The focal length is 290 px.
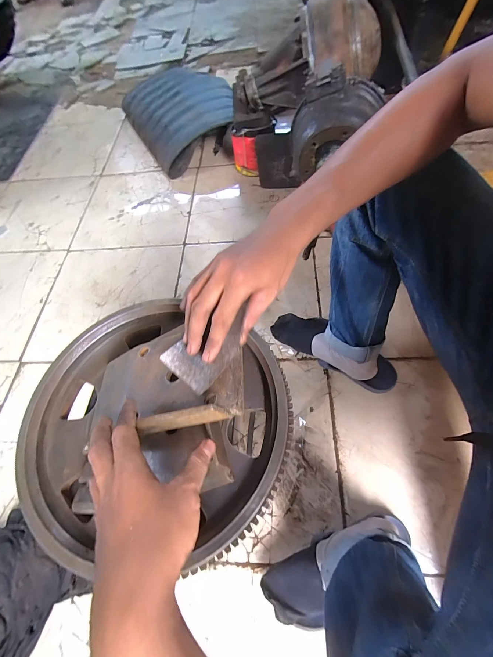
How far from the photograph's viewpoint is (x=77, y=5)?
1.821 meters

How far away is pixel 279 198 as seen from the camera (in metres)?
1.015

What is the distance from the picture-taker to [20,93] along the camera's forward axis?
1428 millimetres

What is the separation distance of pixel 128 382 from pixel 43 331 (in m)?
0.644

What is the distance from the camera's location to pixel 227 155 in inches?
44.30

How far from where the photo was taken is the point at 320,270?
0.838 m

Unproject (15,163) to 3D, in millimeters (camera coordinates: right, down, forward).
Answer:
(-962, -689, 1228)

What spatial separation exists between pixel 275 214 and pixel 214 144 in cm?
107.8

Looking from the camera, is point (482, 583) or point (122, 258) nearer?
point (482, 583)

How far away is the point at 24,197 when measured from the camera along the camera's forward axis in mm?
1099

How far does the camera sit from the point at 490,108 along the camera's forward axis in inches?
10.83

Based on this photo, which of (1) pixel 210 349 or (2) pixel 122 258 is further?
(2) pixel 122 258

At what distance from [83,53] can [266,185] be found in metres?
1.486

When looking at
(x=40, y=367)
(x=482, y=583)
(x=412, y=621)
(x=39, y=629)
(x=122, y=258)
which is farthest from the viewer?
(x=122, y=258)

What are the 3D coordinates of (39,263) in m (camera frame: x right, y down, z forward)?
(-0.665, -0.209, 0.945)

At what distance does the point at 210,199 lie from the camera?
1029 millimetres

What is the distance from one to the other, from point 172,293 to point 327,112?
21.65 inches

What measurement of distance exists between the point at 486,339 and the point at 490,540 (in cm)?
21.5

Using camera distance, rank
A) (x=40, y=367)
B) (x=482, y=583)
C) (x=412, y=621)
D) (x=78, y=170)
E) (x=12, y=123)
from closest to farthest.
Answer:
(x=482, y=583) < (x=412, y=621) < (x=40, y=367) < (x=78, y=170) < (x=12, y=123)

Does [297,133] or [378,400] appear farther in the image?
[378,400]

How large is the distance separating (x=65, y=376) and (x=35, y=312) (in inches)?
23.68

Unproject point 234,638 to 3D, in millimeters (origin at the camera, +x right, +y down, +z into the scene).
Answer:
(-20, 532, 505)

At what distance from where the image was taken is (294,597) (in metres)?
0.473
